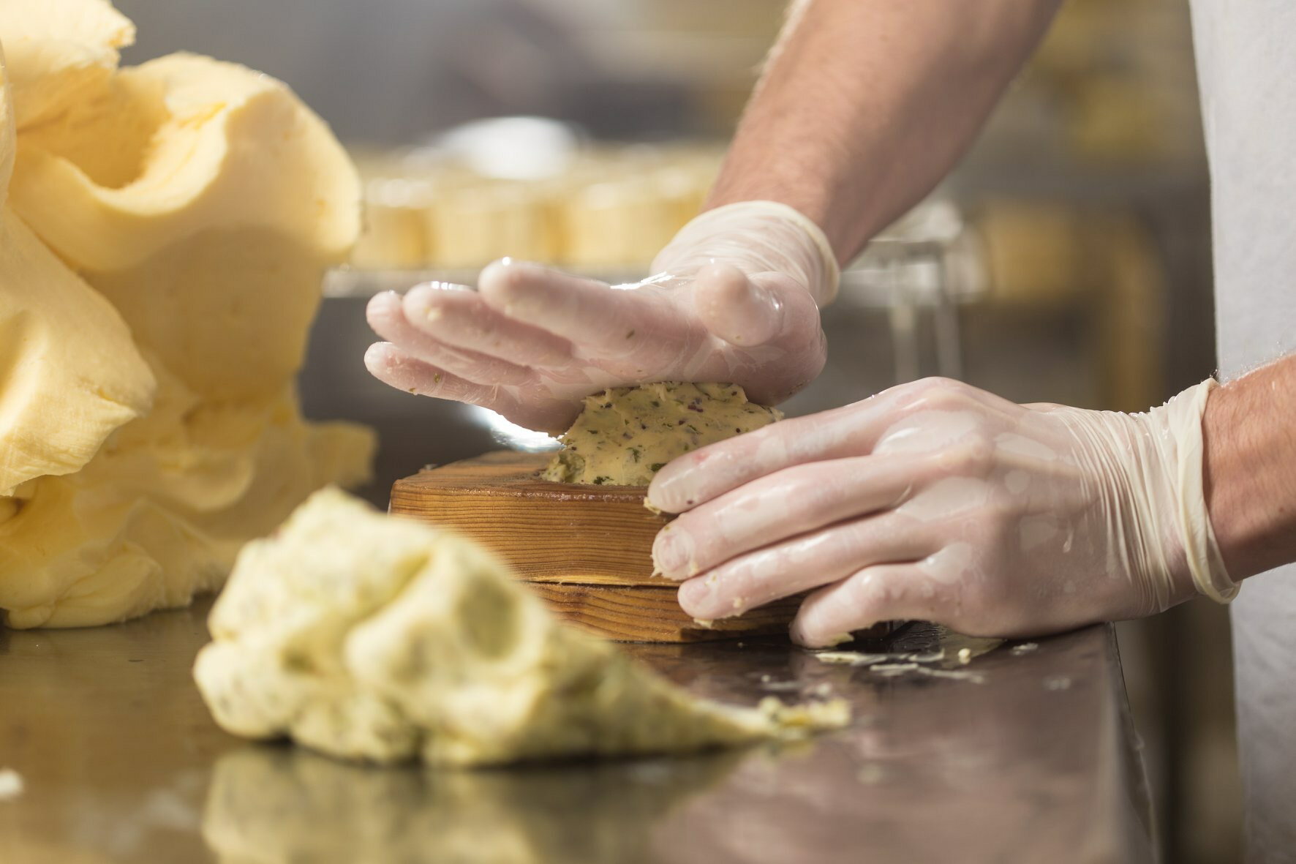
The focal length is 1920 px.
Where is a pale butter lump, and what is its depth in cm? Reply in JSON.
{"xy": [438, 655], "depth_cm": 50.8}
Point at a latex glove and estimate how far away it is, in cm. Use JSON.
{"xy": [943, 514], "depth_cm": 62.1}
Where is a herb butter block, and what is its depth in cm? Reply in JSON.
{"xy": [649, 431], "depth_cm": 68.5}
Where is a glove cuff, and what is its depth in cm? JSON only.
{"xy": [1193, 489], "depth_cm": 64.5}
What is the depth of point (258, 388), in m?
0.850
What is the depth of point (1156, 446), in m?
0.653
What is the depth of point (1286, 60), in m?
0.795
